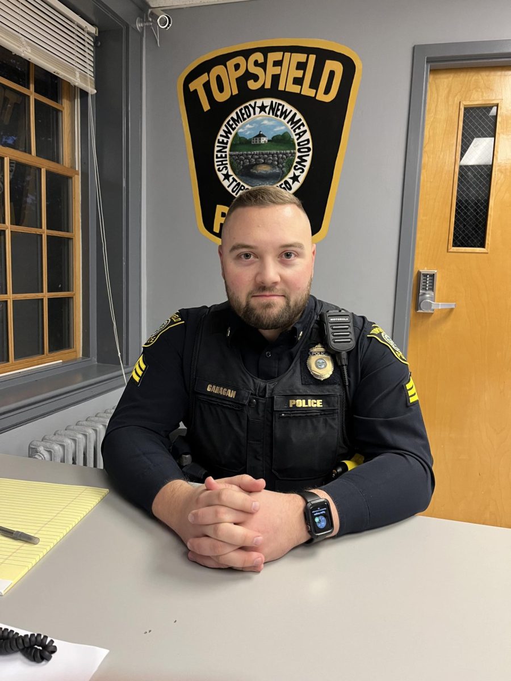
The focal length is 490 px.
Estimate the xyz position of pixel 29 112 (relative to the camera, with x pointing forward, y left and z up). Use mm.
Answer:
(2094, 970, 980)

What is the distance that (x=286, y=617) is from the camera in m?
0.62

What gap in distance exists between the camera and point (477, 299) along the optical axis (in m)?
2.28

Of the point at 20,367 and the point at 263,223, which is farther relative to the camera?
the point at 20,367

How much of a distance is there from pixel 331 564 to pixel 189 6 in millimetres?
2582

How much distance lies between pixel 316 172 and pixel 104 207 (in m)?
1.05

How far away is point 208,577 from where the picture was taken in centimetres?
71

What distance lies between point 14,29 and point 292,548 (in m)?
2.09

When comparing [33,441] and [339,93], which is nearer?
[33,441]

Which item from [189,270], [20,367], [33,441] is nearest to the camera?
[33,441]

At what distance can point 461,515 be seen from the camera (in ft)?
7.82

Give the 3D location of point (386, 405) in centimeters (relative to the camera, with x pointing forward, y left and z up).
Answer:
(110, -30, -15)

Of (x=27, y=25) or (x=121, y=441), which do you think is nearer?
(x=121, y=441)

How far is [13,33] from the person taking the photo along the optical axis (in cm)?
184

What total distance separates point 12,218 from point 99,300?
586mm

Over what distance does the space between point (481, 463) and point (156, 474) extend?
1.92 meters

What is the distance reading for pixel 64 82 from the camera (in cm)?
230

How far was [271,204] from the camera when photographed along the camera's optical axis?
1.13m

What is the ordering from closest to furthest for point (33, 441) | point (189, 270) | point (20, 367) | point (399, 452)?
point (399, 452) < point (33, 441) < point (20, 367) < point (189, 270)

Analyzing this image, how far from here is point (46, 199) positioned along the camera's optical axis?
2223mm

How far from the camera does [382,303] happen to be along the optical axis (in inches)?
91.7

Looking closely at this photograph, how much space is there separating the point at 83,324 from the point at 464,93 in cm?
211

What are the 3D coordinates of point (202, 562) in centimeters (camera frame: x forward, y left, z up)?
(74, 8, -34)
